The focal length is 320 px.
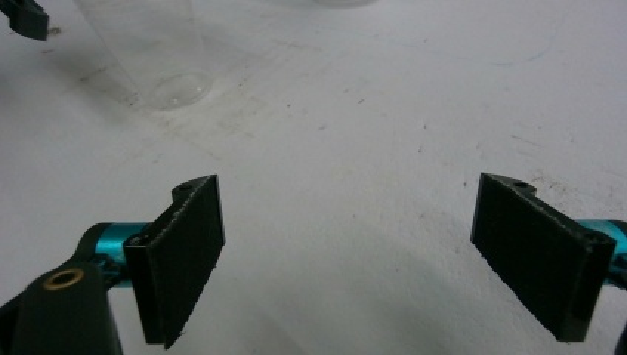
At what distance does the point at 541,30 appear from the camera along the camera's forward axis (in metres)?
0.226

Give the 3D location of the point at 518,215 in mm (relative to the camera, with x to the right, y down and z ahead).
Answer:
(51, 10, 80)

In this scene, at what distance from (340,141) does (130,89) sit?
0.553 ft

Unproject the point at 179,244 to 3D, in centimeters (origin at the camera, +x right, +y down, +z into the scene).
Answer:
(-3.0, 1.5, 7.3)

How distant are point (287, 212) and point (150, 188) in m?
0.075

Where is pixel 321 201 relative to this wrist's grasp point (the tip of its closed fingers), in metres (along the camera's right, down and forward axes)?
(-0.005, 0.005, 0.034)

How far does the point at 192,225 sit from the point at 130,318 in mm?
69

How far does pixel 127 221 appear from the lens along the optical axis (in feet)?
0.496

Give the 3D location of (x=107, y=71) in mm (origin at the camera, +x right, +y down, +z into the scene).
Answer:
(-168, -86, 260)

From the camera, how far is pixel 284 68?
0.230 m

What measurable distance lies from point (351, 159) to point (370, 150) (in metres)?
0.012

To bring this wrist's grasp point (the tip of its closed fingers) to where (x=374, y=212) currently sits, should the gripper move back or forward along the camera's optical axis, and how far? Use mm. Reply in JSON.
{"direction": "forward", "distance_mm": 27}

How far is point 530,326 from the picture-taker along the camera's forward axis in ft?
0.341

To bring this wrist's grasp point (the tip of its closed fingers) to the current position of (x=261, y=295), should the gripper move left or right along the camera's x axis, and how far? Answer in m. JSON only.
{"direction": "left", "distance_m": 0.028}

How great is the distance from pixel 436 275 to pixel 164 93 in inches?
7.31

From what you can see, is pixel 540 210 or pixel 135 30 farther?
pixel 135 30

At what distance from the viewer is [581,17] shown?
0.232m

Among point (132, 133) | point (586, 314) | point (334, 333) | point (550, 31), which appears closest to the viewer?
point (586, 314)

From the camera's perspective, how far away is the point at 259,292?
0.121 m

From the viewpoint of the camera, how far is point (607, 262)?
0.062 meters

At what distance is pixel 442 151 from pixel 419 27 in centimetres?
13.9

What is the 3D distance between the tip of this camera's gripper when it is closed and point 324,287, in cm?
3.6

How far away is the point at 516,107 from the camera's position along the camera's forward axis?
17.4 centimetres

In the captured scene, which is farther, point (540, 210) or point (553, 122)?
point (553, 122)

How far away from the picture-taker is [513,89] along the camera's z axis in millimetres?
185

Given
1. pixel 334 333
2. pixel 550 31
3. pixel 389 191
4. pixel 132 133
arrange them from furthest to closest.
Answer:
pixel 550 31 → pixel 132 133 → pixel 389 191 → pixel 334 333

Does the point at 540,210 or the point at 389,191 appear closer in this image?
the point at 540,210
